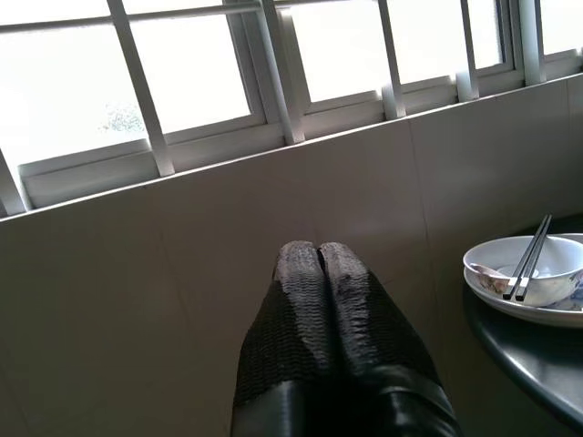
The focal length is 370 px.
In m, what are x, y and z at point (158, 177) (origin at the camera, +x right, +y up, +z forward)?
(-0.167, 0.054, 0.471)

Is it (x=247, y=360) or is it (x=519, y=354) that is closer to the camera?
(x=247, y=360)

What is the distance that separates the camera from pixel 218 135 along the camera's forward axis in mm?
515

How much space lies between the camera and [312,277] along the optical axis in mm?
75

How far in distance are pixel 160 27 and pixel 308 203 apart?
301mm

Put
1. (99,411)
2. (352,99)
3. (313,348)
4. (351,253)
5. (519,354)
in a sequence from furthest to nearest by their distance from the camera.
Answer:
1. (352,99)
2. (99,411)
3. (519,354)
4. (351,253)
5. (313,348)

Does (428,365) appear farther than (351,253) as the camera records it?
No

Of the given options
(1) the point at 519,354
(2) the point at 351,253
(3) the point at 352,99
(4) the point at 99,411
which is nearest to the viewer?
(2) the point at 351,253

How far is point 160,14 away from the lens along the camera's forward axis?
0.466m

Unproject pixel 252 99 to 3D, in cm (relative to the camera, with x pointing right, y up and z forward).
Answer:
(-5.4, 17.6, 53.8)

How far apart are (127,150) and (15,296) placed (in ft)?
0.676

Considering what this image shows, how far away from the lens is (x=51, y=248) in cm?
38.0

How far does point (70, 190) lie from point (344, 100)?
0.417 m

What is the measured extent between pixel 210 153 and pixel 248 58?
0.151 metres

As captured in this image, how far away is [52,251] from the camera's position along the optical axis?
381mm

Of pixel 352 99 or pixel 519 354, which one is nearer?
pixel 519 354

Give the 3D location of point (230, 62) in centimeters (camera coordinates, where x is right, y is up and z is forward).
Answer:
(-8.5, 22.6, 52.3)

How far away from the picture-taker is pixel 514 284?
0.390m

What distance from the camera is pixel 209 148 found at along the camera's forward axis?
50.9 cm

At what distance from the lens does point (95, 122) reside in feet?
1.520

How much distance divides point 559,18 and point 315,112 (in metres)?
0.651

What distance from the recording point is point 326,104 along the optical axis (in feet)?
1.904

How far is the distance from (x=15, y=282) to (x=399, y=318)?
1.407 feet
